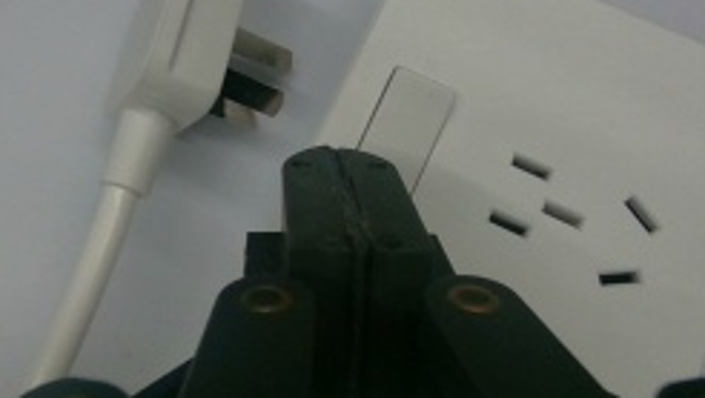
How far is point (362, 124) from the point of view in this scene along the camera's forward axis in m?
0.128

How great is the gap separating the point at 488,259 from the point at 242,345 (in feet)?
0.235

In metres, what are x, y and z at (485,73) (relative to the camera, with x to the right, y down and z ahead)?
(0.027, -0.027, 0.133)

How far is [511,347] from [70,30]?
0.137 metres

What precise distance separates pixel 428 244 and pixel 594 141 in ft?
0.227

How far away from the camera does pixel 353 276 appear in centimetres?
7.8

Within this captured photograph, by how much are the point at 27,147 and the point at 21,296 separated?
0.119ft

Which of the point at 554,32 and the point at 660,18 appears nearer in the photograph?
the point at 554,32

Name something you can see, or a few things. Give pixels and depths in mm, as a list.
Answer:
- white power strip [588,164]: 131 mm

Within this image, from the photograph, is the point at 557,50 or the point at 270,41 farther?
the point at 270,41

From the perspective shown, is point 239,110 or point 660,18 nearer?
point 239,110

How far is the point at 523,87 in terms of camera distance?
0.133 meters

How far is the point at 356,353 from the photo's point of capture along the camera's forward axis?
0.263 feet

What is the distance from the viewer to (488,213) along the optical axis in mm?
127

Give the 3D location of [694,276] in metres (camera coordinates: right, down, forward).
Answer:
(0.065, 0.015, 0.129)

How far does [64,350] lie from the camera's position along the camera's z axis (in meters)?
0.112

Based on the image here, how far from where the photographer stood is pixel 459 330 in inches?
2.68

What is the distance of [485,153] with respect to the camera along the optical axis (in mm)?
129
